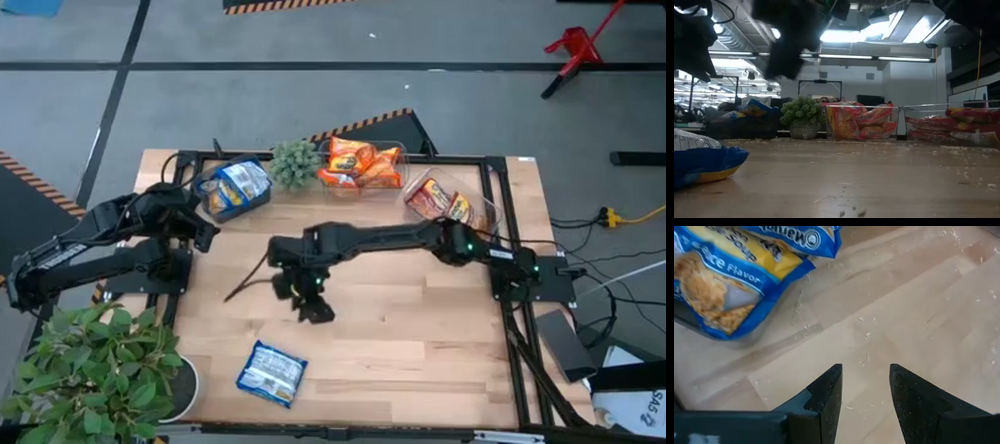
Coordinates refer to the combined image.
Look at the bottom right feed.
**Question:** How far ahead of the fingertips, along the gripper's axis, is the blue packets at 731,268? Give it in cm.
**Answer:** 8.5 cm

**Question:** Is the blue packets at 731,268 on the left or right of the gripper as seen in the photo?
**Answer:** left

